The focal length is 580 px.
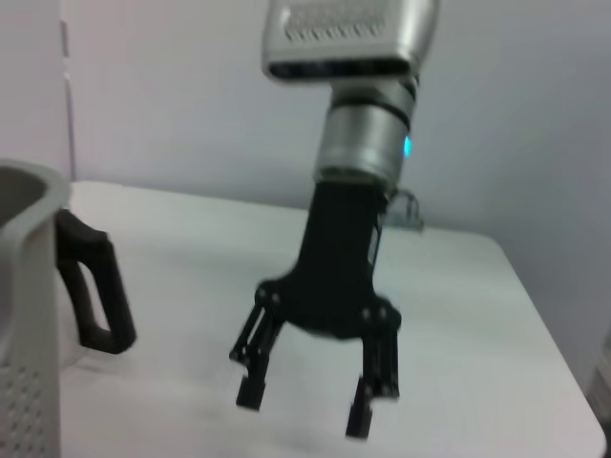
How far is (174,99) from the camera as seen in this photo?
0.779 meters

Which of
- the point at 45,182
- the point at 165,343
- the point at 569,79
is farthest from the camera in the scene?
the point at 569,79

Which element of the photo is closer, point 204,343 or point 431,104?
point 204,343

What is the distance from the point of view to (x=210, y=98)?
0.775 metres

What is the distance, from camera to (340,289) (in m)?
0.337

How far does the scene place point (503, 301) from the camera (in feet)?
2.031

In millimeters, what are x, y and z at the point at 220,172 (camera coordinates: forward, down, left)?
(815, -85, 111)

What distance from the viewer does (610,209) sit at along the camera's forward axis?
78.1 cm

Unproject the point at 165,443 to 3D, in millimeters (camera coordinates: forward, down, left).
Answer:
(385, 138, 88)

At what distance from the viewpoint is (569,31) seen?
70.0 centimetres

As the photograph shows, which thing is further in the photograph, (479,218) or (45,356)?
(479,218)

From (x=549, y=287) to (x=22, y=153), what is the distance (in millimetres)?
730

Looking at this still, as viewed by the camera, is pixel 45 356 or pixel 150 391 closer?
pixel 45 356

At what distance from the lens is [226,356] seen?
18.80 inches

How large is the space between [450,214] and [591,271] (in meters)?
0.214

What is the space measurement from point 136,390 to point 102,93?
1.596 feet

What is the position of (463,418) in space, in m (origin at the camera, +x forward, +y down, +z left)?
(0.439, 0.139, -0.123)

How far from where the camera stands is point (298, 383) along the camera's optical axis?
45.6 centimetres

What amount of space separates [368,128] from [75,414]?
0.274 meters

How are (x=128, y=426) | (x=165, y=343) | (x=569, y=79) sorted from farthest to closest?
(x=569, y=79), (x=165, y=343), (x=128, y=426)

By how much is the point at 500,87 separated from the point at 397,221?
0.704 ft

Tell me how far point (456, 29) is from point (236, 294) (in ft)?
1.390

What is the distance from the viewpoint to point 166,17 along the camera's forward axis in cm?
73.8
